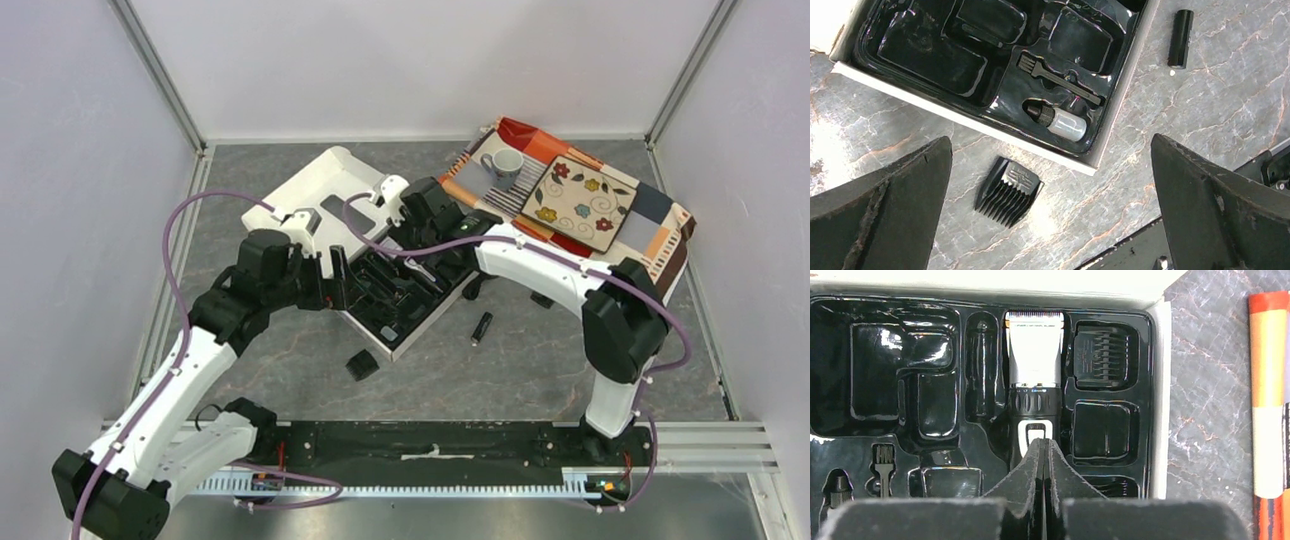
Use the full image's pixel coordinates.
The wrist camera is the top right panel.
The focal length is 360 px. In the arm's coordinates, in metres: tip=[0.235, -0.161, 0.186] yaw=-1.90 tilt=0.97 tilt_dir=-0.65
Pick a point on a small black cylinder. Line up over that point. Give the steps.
Small black cylinder: at (1179, 38)
Spot straight below the gripper: (984, 127)
Gap right in the picture ≈ 0.233 m
Gap up in the picture ≈ 0.088 m
Picture right, in the arm's axes = (cos(yaw), sin(yaw)) = (cos(-1.90), sin(-1.90)) = (-0.323, -0.946)
Picture up, in the arm's axes = (-sin(yaw), cos(yaw)) = (0.946, -0.323)
Move = gap right × picture right + gap up × picture up = 0.233 × (-0.323, -0.946) + 0.088 × (0.946, -0.323) = (0.008, -0.249) m
Goal = tip + move = (0.235, -0.161) + (0.008, -0.249) = (0.243, -0.410) m
Length of the move = √(0.008² + (-0.249)²) = 0.249 m
Lined up already (within 0.02 m)? 0.249 ≥ 0.02, so no
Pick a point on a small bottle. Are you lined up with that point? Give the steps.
Small bottle: at (1063, 120)
Spot straight below the gripper: (984, 127)
Gap right in the picture ≈ 0.065 m
Gap up in the picture ≈ 0.002 m
Picture right, in the arm's axes = (cos(yaw), sin(yaw)) = (cos(-1.90), sin(-1.90)) = (-0.323, -0.946)
Picture up, in the arm's axes = (-sin(yaw), cos(yaw)) = (0.946, -0.323)
Move = gap right × picture right + gap up × picture up = 0.065 × (-0.323, -0.946) + 0.002 × (0.946, -0.323) = (-0.019, -0.062) m
Goal = tip + move = (0.235, -0.161) + (-0.019, -0.062) = (0.216, -0.223) m
Length of the move = √((-0.019)² + (-0.062)²) = 0.065 m
Lined up (within 0.02 m)? 0.065 ≥ 0.02, so no
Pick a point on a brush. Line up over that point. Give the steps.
Brush: at (1059, 78)
Spot straight below the gripper: (984, 127)
Gap right in the picture ≈ 0.062 m
Gap up in the picture ≈ 0.037 m
Picture right, in the arm's axes = (cos(yaw), sin(yaw)) = (cos(-1.90), sin(-1.90)) = (-0.323, -0.946)
Picture up, in the arm's axes = (-sin(yaw), cos(yaw)) = (0.946, -0.323)
Move = gap right × picture right + gap up × picture up = 0.062 × (-0.323, -0.946) + 0.037 × (0.946, -0.323) = (0.015, -0.071) m
Goal = tip + move = (0.235, -0.161) + (0.015, -0.071) = (0.250, -0.232) m
Length of the move = √(0.015² + (-0.071)²) = 0.073 m
Lined up already (within 0.02 m)? 0.073 ≥ 0.02, so no
